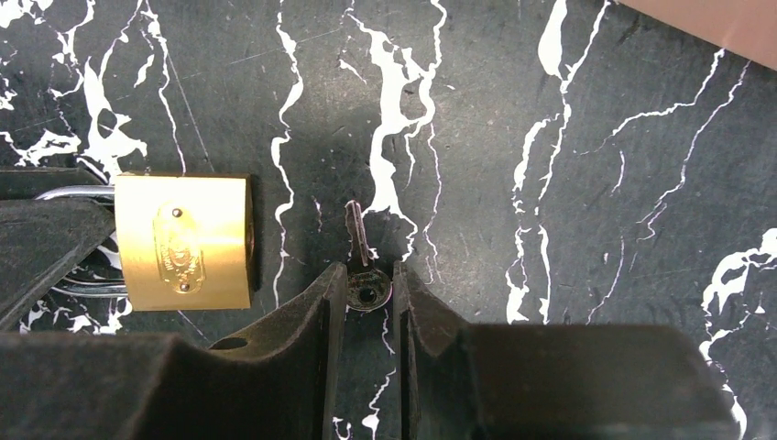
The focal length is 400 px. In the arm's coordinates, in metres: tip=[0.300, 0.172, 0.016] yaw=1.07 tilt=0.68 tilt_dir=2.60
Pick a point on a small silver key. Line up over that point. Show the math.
Small silver key: at (367, 280)
Going straight down, the gripper lands at: (368, 267)
Gap right in the picture ≈ -0.001 m
Gap up in the picture ≈ -0.005 m
Picture right, in the arm's axes = (cos(yaw), sin(yaw)) = (cos(1.07), sin(1.07)) = (0.480, 0.877)
Picture up, in the arm's axes = (-sin(yaw), cos(yaw)) = (-0.877, 0.480)
Move = gap right × picture right + gap up × picture up = -0.001 × (0.480, 0.877) + (-0.005) × (-0.877, 0.480) = (0.004, -0.003) m
New position = tip + move = (0.300, 0.172) + (0.004, -0.003) = (0.304, 0.169) m
Length of the move = √(0.004² + (-0.003)²) = 0.005 m
Already lined up (within 0.02 m)? 0.005 < 0.02, so yes
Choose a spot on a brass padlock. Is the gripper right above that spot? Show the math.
Brass padlock: at (184, 215)
Going straight down, the gripper lands at: (368, 267)
Gap right in the picture ≈ -0.058 m
Gap up in the picture ≈ 0.024 m
Picture right, in the arm's axes = (cos(yaw), sin(yaw)) = (cos(1.07), sin(1.07)) = (0.480, 0.877)
Picture up, in the arm's axes = (-sin(yaw), cos(yaw)) = (-0.877, 0.480)
Move = gap right × picture right + gap up × picture up = -0.058 × (0.480, 0.877) + 0.024 × (-0.877, 0.480) = (-0.049, -0.039) m
New position = tip + move = (0.300, 0.172) + (-0.049, -0.039) = (0.251, 0.133) m
Length of the move = √((-0.049)² + (-0.039)²) = 0.063 m
Lined up (within 0.02 m)? 0.063 ≥ 0.02, so no
